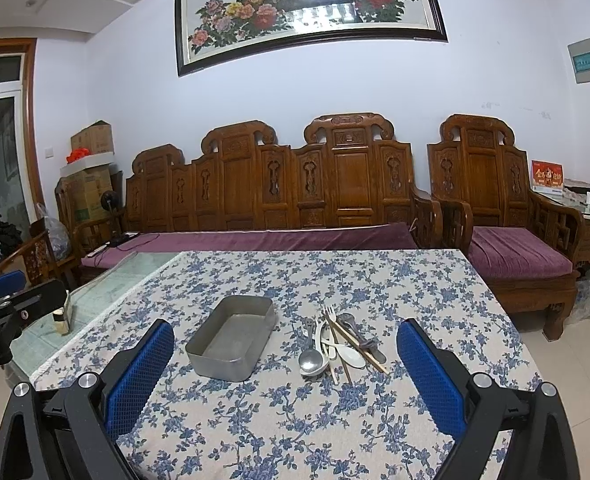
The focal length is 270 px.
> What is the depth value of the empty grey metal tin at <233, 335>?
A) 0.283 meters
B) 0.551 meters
B
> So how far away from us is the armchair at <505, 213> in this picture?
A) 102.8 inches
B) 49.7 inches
B
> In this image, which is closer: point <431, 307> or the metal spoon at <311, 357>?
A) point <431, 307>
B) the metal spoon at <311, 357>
B
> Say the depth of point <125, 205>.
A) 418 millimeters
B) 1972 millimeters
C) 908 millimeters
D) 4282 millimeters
B
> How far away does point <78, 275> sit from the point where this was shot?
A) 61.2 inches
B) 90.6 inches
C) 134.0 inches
A
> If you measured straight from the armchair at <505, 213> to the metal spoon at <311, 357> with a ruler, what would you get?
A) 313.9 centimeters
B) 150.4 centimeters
B
